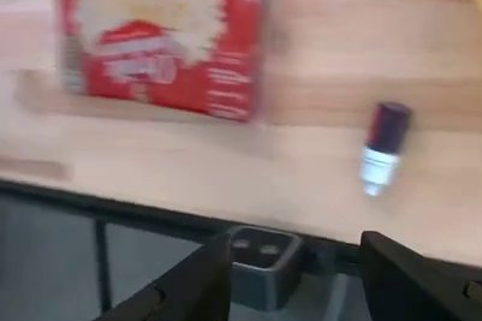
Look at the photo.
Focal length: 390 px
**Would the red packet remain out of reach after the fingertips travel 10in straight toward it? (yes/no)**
no

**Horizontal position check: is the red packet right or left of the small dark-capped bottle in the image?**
left

